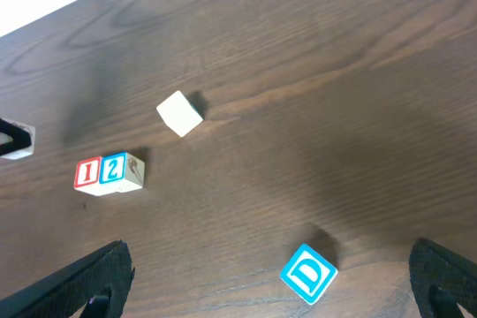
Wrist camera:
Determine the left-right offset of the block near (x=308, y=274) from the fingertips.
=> Right 29 mm
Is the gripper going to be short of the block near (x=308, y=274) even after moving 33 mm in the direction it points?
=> Yes
